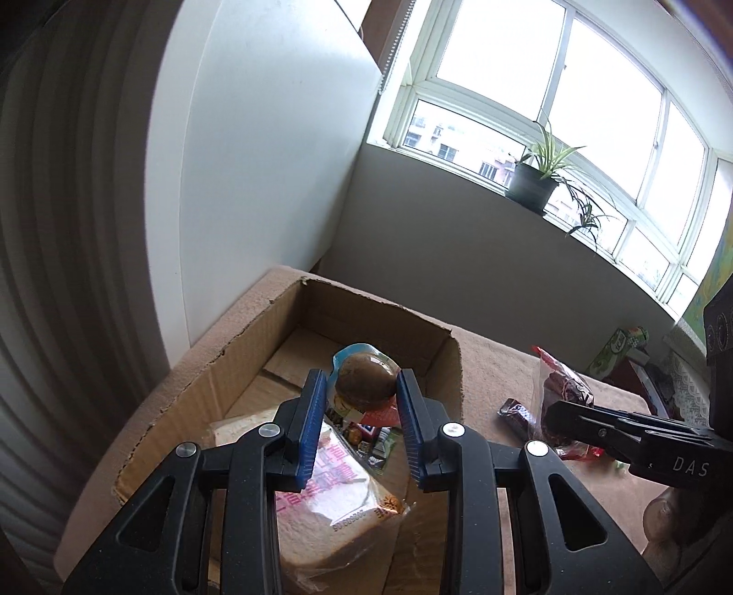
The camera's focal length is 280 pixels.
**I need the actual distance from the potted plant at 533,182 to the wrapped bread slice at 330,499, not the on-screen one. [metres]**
0.82 metres

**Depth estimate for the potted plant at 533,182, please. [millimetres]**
611 millimetres

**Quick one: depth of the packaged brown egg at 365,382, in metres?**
0.11 metres

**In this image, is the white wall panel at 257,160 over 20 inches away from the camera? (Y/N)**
N

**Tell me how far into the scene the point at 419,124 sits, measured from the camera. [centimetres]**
122 centimetres

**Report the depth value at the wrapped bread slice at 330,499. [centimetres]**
12 centimetres

